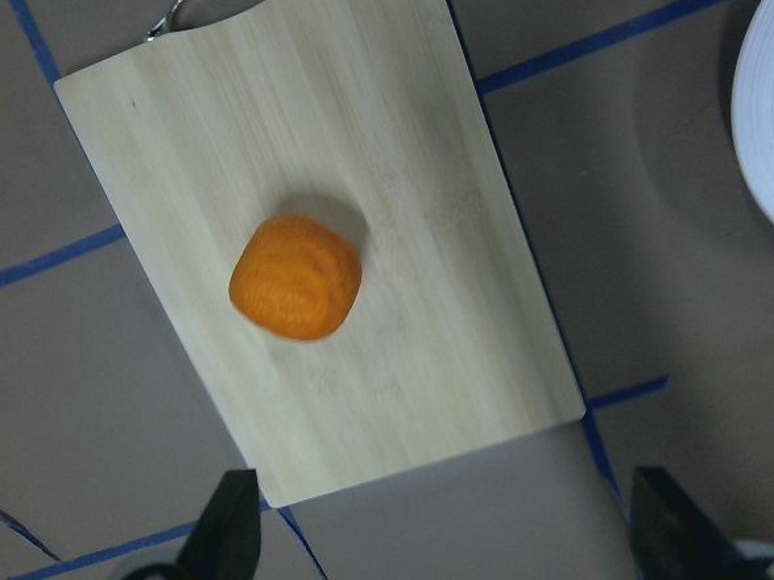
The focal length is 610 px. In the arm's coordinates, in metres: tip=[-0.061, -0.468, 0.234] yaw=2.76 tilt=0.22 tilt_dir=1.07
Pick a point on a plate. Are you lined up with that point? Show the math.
Plate: at (772, 92)
Where the gripper would land: (422, 243)
Gap right in the image ≈ 0.184 m
Gap up in the image ≈ 0.089 m
Image right, in the arm's axes = (cos(yaw), sin(yaw)) = (cos(2.76), sin(2.76)) = (-0.928, 0.372)
Image up, in the arm's axes = (-sin(yaw), cos(yaw)) = (-0.372, -0.928)
Move = gap right × image right + gap up × image up = 0.184 × (-0.928, 0.372) + 0.089 × (-0.372, -0.928) = (-0.204, -0.014) m
Target = tip + move = (-0.061, -0.468) + (-0.204, -0.014) = (-0.265, -0.482) m
Length of the move = √((-0.204)² + (-0.014)²) = 0.204 m
Lined up (within 0.02 m)? 0.204 ≥ 0.02, so no
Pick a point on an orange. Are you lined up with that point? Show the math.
Orange: at (297, 276)
Where the gripper would land: (422, 243)
Gap right in the image ≈ -0.066 m
Gap up in the image ≈ 0.000 m
Image right, in the arm's axes = (cos(yaw), sin(yaw)) = (cos(2.76), sin(2.76)) = (-0.928, 0.372)
Image up, in the arm's axes = (-sin(yaw), cos(yaw)) = (-0.372, -0.928)
Move = gap right × image right + gap up × image up = -0.066 × (-0.928, 0.372) + 0.000 × (-0.372, -0.928) = (0.061, -0.025) m
Target = tip + move = (-0.061, -0.468) + (0.061, -0.025) = (0.000, -0.493) m
Length of the move = √(0.061² + (-0.025)²) = 0.066 m
Lined up (within 0.02 m)? 0.066 ≥ 0.02, so no
